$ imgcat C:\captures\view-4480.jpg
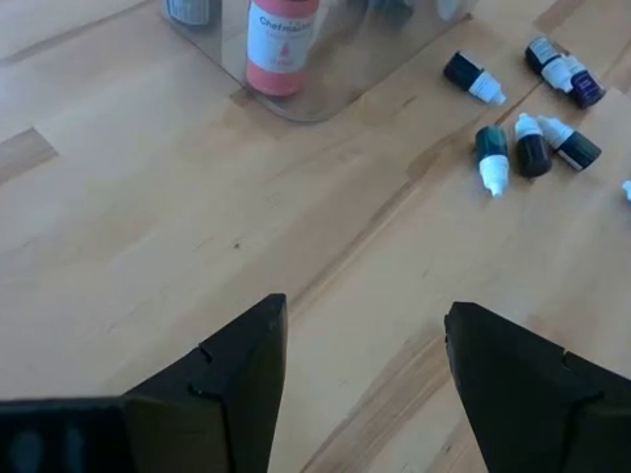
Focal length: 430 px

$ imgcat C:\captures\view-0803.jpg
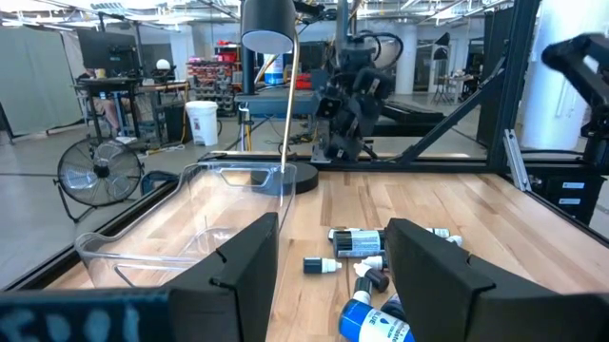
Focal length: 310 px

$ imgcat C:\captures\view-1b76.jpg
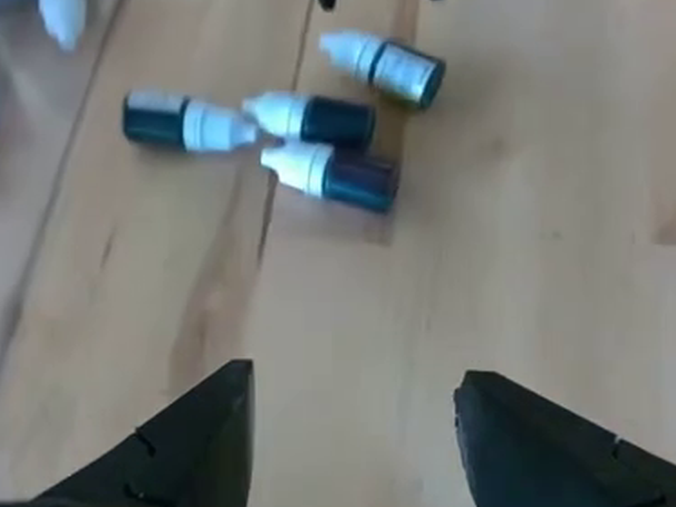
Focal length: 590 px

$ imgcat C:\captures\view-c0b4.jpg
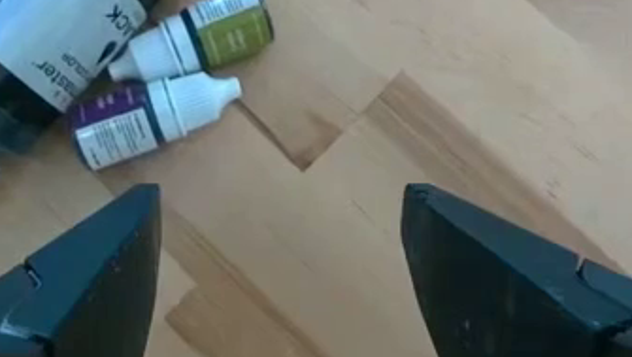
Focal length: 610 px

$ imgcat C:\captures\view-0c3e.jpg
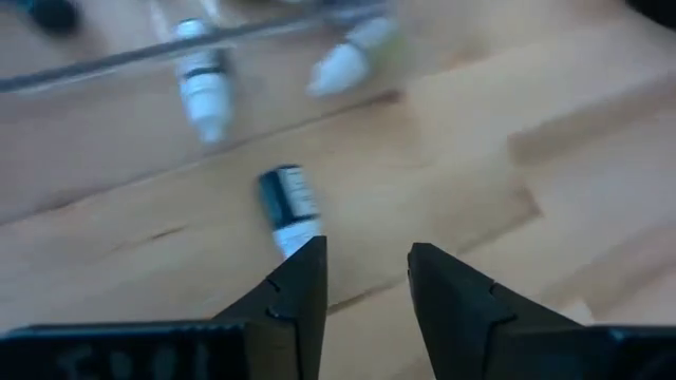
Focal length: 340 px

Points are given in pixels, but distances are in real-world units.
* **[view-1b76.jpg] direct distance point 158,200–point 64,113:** 0.058 meters.
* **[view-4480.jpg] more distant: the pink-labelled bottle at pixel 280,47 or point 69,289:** The pink-labelled bottle at pixel 280,47.
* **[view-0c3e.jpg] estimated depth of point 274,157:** 0.153 meters.
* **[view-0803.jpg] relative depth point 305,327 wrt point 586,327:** 0.273 meters.
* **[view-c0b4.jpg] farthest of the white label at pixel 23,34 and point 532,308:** The white label at pixel 23,34.
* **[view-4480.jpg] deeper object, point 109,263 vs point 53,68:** Point 53,68.
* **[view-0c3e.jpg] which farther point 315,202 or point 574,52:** Point 574,52.
